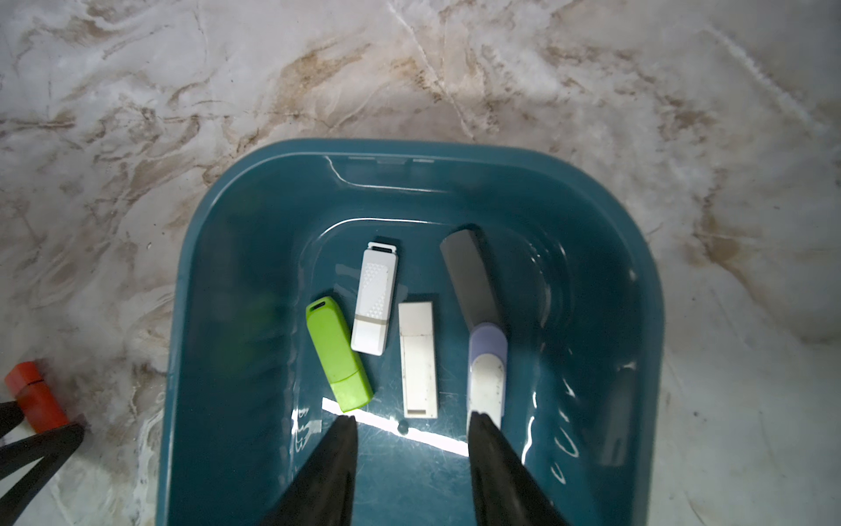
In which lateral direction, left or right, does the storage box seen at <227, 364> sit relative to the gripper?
left
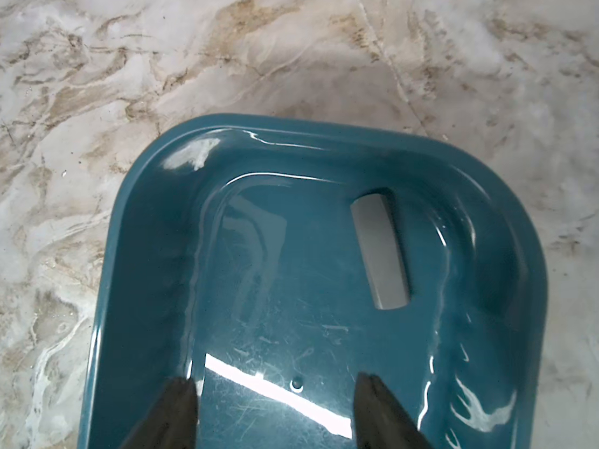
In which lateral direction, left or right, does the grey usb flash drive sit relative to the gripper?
right
